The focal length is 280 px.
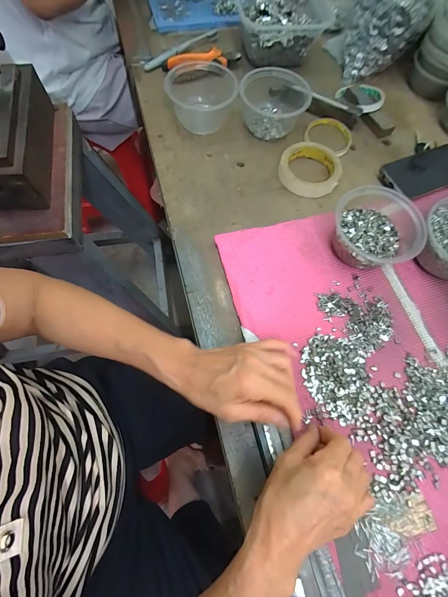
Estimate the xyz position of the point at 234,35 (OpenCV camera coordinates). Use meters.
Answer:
(0.023, -0.565, 0.609)

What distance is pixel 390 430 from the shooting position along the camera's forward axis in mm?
328

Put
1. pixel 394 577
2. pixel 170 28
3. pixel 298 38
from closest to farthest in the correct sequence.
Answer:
pixel 394 577 → pixel 298 38 → pixel 170 28

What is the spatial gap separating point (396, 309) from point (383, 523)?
0.248m

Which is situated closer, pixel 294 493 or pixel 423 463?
pixel 294 493

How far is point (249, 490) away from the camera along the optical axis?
12.30 inches

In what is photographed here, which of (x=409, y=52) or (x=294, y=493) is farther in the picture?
(x=409, y=52)

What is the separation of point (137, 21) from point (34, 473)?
2.718 feet

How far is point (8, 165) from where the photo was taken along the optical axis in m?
0.393

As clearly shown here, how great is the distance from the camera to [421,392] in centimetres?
34.4

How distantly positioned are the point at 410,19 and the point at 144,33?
1.670 feet

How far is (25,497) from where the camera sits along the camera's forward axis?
0.229 metres

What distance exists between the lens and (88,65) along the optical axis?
68.2 centimetres

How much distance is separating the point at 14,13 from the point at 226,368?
2.726ft

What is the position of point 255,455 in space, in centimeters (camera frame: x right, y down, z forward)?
(3.6, 18.0, 32.6)

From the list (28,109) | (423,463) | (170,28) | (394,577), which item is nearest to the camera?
(394,577)

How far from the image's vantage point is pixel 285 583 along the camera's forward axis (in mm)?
226

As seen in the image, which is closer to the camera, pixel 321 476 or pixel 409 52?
pixel 321 476

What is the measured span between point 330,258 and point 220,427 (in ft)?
0.897

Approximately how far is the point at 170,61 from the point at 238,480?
2.259 ft

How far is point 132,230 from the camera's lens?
94.3cm

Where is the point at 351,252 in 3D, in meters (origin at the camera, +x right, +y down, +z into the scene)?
(0.169, -0.062, 0.376)

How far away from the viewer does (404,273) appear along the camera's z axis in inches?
16.04
